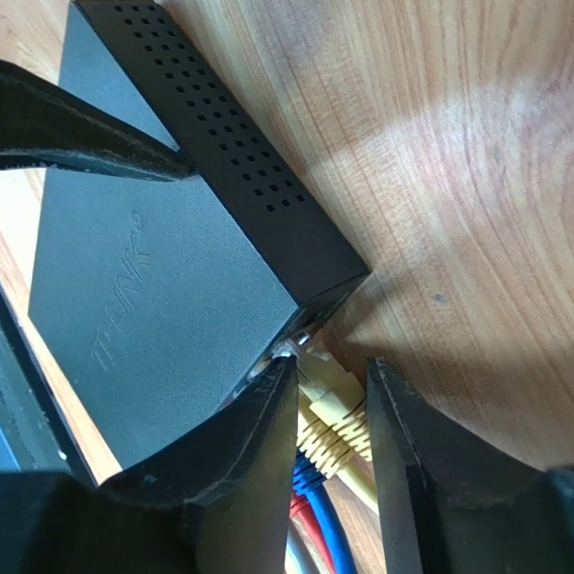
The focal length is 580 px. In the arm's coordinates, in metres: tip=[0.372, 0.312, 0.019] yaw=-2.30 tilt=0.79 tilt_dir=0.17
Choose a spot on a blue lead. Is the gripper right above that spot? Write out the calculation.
Blue lead: pixel (326, 518)
Going straight down, the gripper lands at: (339, 366)
Offset right in the image: about -0.003 m
Offset up in the image: about -0.051 m
Image right, in the arm's axes = (cos(yaw), sin(yaw)) = (cos(-2.30), sin(-2.30)) = (-0.666, -0.746)
Image up, in the arm's axes = (-sin(yaw), cos(yaw)) = (0.746, -0.666)
Move = offset right * image right + offset up * image up = -0.003 * (-0.666, -0.746) + (-0.051) * (0.746, -0.666) = (-0.036, 0.036) m
New position = tip + move = (0.372, 0.312) + (-0.036, 0.036) = (0.336, 0.348) m
Length of the move = sqrt((-0.036)^2 + 0.036^2) = 0.051 m
Lined up (within 0.02 m)? 0.051 >= 0.02, so no
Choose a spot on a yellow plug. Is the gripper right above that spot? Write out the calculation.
Yellow plug: pixel (331, 406)
Going straight down, the gripper lands at: (339, 366)
Offset right in the image: about -0.001 m
Offset up in the image: about -0.010 m
Image right, in the arm's axes = (cos(yaw), sin(yaw)) = (cos(-2.30), sin(-2.30)) = (-0.666, -0.746)
Image up, in the arm's axes = (-sin(yaw), cos(yaw)) = (0.746, -0.666)
Move = offset right * image right + offset up * image up = -0.001 * (-0.666, -0.746) + (-0.010) * (0.746, -0.666) = (-0.007, 0.007) m
New position = tip + move = (0.372, 0.312) + (-0.007, 0.007) = (0.365, 0.319) m
Length of the move = sqrt((-0.007)^2 + 0.007^2) = 0.010 m
Lined up (within 0.02 m)? 0.010 < 0.02, so yes
